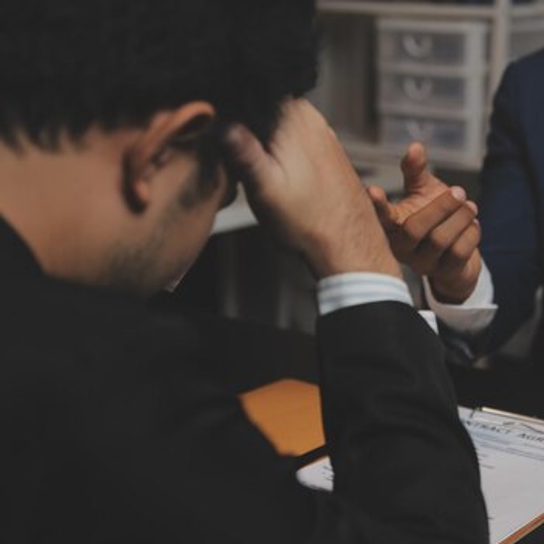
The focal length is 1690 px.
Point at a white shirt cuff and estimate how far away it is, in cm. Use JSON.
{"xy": [358, 290], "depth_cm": 120.1}
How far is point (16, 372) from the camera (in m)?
0.99
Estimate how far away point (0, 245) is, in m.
1.03
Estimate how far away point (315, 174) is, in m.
1.20
